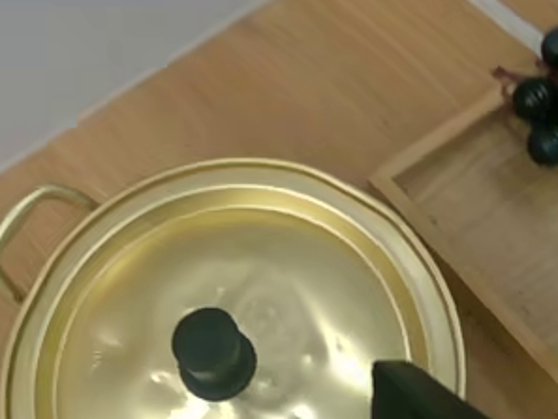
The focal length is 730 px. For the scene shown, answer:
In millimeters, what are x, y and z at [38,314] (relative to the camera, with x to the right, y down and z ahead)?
(-95, 42, 284)

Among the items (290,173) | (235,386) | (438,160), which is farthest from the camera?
(438,160)

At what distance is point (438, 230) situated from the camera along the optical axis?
13.16 inches

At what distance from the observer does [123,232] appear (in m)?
0.296

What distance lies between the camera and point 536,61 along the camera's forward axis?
1.190 feet

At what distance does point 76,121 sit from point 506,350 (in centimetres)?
26.4

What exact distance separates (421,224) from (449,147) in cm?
4.7

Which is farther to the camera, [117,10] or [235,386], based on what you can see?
[117,10]

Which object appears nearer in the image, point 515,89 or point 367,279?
point 367,279

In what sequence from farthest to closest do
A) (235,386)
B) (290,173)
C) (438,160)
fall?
(438,160)
(290,173)
(235,386)

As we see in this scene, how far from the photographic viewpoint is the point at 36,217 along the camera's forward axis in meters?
0.394

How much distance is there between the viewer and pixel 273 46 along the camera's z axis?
42.7 centimetres

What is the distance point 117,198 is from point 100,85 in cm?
13.6

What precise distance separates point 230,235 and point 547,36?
7.04 inches

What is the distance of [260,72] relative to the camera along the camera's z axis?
41.9 cm

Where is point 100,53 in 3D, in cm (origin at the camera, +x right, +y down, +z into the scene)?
(-9.8, -8.6, 39.7)

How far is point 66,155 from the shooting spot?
412 mm

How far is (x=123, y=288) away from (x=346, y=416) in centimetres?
10.0

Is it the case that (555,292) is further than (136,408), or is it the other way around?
(555,292)

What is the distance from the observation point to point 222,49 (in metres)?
0.431

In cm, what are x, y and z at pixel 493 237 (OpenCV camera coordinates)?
(9.8, 1.3, 34.2)

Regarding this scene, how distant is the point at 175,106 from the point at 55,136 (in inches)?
2.86

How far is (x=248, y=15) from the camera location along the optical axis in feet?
1.446
